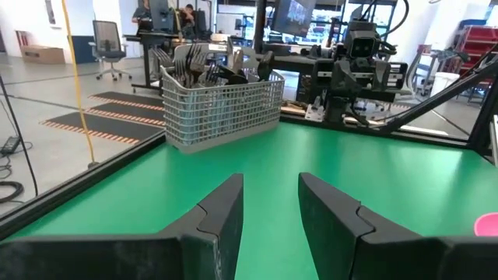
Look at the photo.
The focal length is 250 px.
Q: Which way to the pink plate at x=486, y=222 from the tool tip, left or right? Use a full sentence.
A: With respect to the fingers, the pink plate at x=486, y=222 is located on the right.
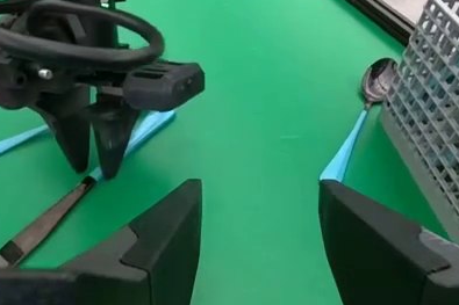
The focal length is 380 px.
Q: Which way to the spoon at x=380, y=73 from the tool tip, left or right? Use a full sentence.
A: With respect to the fingers, the spoon at x=380, y=73 is located on the right.
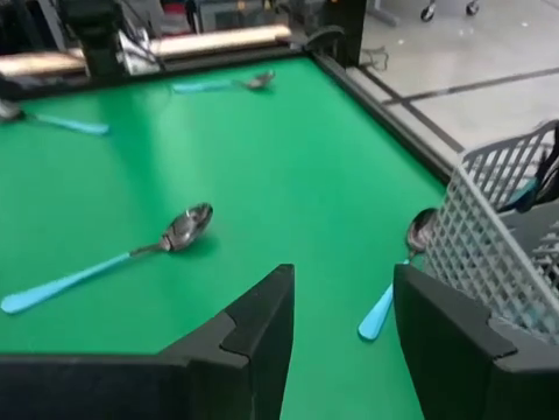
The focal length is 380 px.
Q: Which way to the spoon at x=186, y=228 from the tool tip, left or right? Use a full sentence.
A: With respect to the fingers, the spoon at x=186, y=228 is located on the left.
